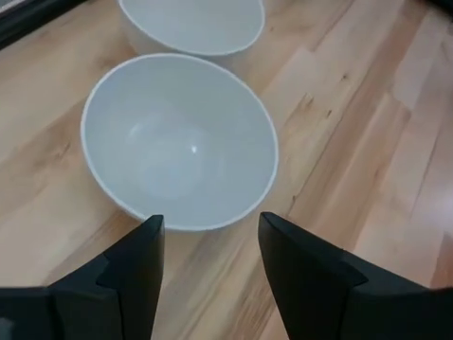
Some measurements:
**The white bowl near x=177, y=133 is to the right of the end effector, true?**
No

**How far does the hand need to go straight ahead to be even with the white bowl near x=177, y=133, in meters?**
0.191 meters

